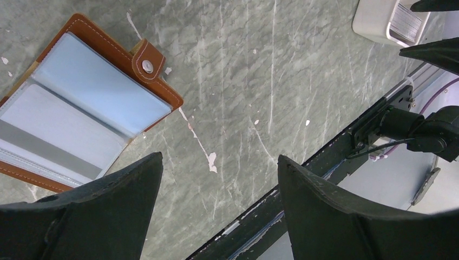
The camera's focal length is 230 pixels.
Is the open card holder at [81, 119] on the left or right of the gripper as seen in the photo?
Answer:
left
How far forward, along the gripper's axis, is the open card holder from the tips of the jaws?
Answer:
2.2 inches
